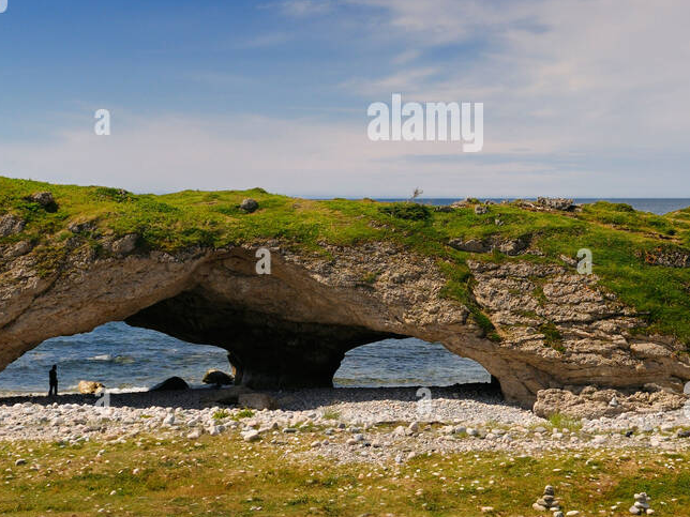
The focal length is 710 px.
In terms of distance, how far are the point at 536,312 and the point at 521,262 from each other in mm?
2257

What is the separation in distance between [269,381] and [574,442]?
17251 mm

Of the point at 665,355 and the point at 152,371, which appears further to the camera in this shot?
the point at 152,371

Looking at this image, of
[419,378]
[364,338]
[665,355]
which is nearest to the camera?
[665,355]

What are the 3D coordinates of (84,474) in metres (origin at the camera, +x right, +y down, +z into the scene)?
(-7.42, 6.15, 22.44)

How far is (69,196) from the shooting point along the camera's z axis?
33.2m

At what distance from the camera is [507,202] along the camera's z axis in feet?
117

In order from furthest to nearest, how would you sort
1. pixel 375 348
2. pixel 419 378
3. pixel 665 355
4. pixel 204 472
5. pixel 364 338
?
pixel 375 348, pixel 419 378, pixel 364 338, pixel 665 355, pixel 204 472

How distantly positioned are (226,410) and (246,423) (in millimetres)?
2621

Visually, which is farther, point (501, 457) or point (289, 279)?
point (289, 279)

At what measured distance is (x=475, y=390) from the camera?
112ft

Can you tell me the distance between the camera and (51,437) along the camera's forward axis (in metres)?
26.2

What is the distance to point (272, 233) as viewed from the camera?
31.3 meters

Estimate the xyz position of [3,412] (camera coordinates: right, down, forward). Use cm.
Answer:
(-1317, 586, 3037)

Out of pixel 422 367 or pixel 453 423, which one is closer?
pixel 453 423

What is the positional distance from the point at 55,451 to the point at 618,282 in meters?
21.4

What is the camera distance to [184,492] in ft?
68.5

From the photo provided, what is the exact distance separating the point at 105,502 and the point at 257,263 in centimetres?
1327

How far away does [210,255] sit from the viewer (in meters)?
31.3

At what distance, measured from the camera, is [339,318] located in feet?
107

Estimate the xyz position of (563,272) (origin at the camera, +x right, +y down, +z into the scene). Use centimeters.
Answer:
(928, 59, 2935)

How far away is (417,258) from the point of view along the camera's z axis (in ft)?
100

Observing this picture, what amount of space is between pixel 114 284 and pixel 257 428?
936 cm
